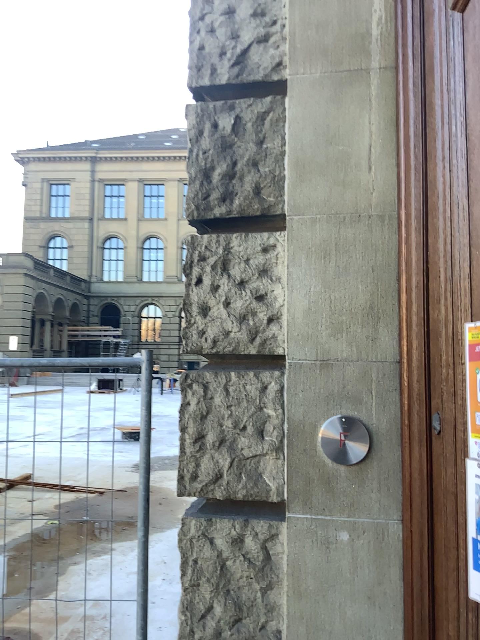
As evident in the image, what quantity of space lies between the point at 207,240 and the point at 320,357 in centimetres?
60

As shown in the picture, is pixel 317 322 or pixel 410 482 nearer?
pixel 410 482

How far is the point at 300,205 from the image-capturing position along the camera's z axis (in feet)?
6.10

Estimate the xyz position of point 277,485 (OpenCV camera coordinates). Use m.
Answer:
(0.13, 0.60, 1.85)

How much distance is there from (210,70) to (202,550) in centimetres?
178

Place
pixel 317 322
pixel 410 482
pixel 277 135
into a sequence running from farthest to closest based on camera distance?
pixel 277 135
pixel 317 322
pixel 410 482

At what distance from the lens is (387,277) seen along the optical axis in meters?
1.79

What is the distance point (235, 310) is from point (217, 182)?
48 cm

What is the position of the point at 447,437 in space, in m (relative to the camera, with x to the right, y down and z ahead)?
(0.53, 0.32, 1.35)

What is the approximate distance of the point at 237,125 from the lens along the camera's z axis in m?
2.00

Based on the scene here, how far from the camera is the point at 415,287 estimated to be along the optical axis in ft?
5.32

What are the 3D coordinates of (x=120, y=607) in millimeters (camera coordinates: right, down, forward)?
(-912, 2257, 4070)

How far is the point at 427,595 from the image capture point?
149cm

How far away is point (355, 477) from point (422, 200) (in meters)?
0.90

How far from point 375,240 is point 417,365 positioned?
465 mm

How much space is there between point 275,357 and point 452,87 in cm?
101

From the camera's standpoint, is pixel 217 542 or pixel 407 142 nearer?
pixel 407 142

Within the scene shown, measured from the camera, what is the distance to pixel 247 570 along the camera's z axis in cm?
183

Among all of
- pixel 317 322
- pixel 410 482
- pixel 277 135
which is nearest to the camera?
pixel 410 482

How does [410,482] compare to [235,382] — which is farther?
[235,382]

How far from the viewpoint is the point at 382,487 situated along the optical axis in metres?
1.73

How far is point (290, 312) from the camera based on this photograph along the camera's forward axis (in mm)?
1833

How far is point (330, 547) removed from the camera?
174cm
